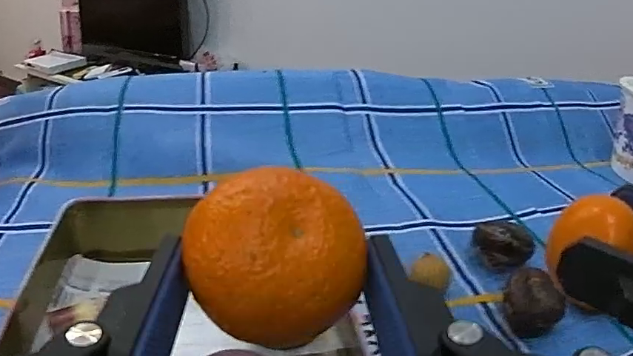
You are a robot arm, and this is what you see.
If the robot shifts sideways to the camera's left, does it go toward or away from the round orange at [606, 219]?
Away from.
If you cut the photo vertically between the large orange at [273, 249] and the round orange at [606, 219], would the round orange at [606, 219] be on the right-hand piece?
Yes.
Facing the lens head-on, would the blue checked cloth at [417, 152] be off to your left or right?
Left.
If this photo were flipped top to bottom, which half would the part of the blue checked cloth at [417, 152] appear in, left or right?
Right.
